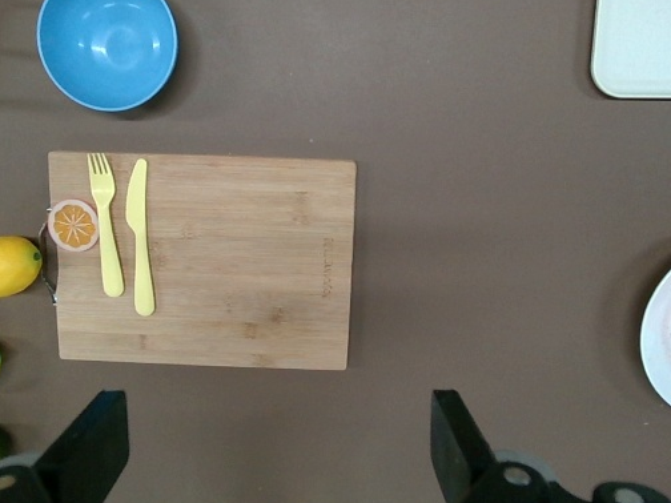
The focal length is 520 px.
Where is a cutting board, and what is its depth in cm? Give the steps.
Position in the image: (250, 233)
Edge pixels: (57, 255), (350, 265)
Apparent size = √((350 − 57)² + (265 − 255)²) = 293 px
True size ≈ 32.1 cm
Depth = focal length × true size ÷ apparent size = 520 × 32.1 ÷ 293 = 57.0 cm
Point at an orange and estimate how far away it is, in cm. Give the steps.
Position in the image: (73, 224)
Edge pixels: (73, 200), (73, 250)
Apparent size = 250 − 200 = 50 px
True size ≈ 5.5 cm
Depth = focal length × true size ÷ apparent size = 520 × 5.5 ÷ 50 = 57.2 cm
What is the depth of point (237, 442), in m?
0.612
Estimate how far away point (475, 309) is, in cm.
58.3
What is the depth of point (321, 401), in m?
0.602
